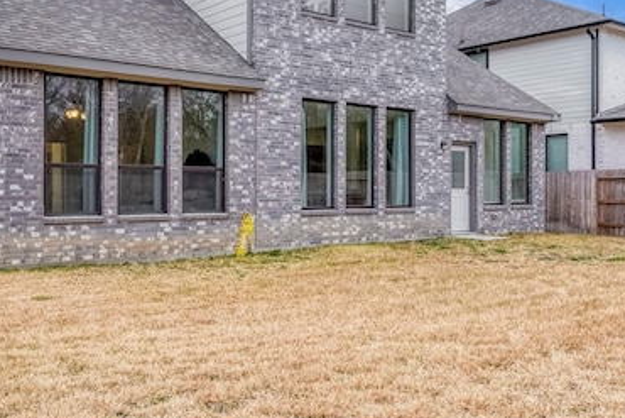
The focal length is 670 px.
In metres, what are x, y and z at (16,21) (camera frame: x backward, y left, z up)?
(-10.00, 4.50, 2.84)

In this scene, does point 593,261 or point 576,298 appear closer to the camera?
point 576,298

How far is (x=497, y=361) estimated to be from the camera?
4.64 m

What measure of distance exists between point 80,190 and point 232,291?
3817mm

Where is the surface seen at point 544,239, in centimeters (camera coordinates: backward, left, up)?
(-1496, -519, -67)

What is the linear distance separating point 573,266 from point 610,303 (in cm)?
336

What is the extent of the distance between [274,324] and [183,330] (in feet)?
2.64

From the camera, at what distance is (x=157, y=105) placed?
11.0 m

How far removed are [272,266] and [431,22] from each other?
23.3 feet

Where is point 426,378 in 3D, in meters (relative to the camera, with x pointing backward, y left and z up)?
(-4.24, -0.72, -1.07)

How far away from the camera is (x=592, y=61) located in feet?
65.1

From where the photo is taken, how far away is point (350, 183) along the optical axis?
13053 millimetres

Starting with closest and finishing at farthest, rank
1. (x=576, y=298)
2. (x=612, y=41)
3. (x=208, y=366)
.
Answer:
(x=208, y=366) < (x=576, y=298) < (x=612, y=41)

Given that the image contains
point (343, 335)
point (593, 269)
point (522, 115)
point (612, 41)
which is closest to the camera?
point (343, 335)

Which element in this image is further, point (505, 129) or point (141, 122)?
point (505, 129)

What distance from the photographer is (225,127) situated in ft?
38.0

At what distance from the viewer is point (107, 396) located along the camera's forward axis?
3.87m

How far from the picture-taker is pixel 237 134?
1165cm

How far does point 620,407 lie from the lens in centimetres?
370

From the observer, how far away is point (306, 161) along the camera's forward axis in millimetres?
12570

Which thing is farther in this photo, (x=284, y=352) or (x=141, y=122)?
(x=141, y=122)

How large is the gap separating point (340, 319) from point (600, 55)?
16819 mm

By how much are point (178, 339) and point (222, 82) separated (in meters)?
6.58
